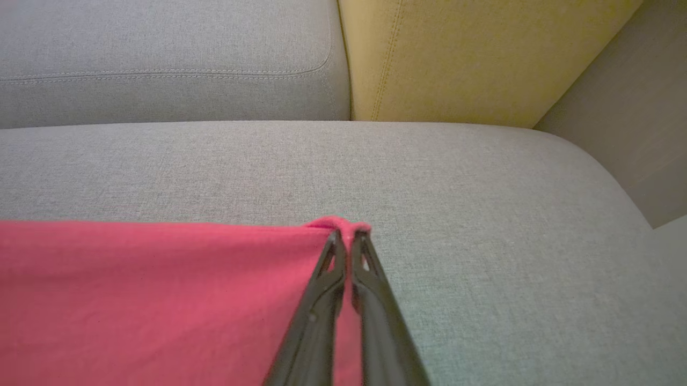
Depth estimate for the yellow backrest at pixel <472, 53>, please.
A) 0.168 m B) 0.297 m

B

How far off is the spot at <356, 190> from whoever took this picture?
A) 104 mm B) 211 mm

B

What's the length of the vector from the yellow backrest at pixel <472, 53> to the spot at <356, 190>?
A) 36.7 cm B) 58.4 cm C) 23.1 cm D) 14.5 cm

C

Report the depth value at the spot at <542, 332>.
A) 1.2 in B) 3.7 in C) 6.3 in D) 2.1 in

C

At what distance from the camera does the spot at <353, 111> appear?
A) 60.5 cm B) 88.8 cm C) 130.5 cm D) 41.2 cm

D

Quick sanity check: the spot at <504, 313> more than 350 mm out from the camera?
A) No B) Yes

A

